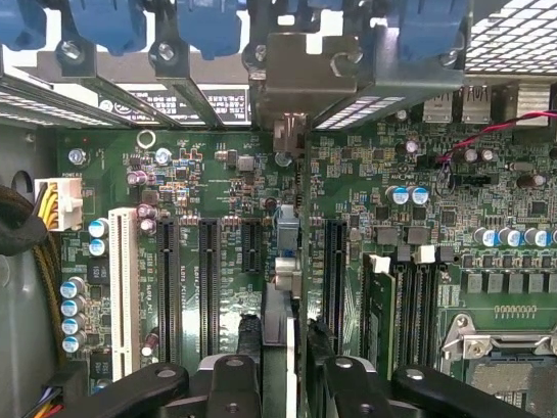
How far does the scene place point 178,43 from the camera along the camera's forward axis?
85 mm

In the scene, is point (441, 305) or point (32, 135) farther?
point (441, 305)

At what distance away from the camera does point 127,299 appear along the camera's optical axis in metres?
0.189

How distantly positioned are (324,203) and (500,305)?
10.5cm

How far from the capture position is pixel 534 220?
20.7cm

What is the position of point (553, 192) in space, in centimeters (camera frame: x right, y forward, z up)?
(13.9, 20.7, 0.8)

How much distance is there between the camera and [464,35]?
0.293 feet

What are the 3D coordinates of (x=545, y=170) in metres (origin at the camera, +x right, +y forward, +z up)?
(0.134, 0.206, 0.020)

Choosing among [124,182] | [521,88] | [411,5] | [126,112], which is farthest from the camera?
[124,182]

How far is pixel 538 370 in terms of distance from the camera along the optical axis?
21.4 cm

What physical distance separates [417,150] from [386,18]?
0.123 m

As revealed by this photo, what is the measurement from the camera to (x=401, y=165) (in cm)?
20.0

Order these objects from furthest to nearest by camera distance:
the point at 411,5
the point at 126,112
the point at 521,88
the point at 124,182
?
the point at 124,182 → the point at 521,88 → the point at 126,112 → the point at 411,5

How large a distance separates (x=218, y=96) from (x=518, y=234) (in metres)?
0.161

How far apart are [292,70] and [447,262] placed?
0.459 ft

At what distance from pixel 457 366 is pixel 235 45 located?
201 mm

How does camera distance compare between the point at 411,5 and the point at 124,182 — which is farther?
the point at 124,182

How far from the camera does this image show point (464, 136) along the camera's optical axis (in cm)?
20.1

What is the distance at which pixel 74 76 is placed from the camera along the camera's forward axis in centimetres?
8.6

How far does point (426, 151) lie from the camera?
200mm

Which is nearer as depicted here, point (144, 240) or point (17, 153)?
point (17, 153)

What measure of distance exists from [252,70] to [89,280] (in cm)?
15.2

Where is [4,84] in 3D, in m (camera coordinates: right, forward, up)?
(-0.063, 0.089, 0.029)
